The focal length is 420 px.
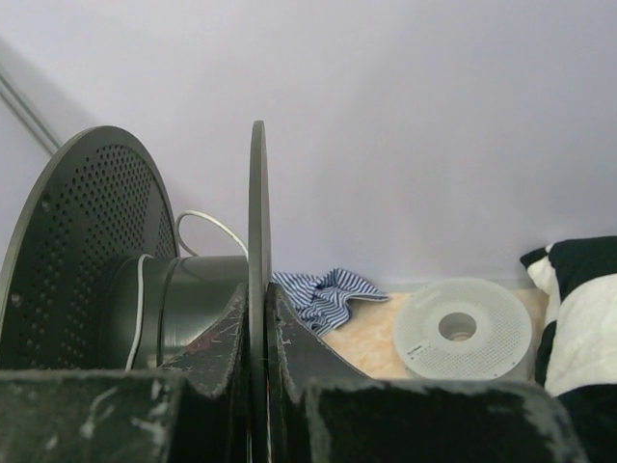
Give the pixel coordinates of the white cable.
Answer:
(140, 300)

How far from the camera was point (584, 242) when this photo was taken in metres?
0.605

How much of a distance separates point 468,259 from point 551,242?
13.6 cm

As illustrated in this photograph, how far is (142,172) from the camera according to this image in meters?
0.180

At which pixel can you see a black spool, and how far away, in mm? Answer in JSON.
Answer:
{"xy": [87, 251], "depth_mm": 135}

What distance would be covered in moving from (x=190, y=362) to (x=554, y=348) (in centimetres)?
56.8

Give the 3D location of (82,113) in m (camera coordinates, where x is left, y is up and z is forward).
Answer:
(0.454, 0.237, 0.799)

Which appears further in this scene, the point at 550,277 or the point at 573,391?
the point at 550,277

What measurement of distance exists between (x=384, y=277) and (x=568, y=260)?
0.353m

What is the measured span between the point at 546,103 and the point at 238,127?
464 millimetres

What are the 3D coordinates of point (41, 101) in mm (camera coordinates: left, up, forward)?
(546, 266, 806)

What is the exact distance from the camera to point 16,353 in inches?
3.99

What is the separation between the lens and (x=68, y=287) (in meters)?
0.124

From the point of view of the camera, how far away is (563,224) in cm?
69.5

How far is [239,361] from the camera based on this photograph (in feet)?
0.266

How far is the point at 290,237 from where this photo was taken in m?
0.882

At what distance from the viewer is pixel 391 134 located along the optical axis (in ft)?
2.187

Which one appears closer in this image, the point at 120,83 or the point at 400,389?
the point at 400,389

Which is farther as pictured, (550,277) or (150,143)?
(150,143)
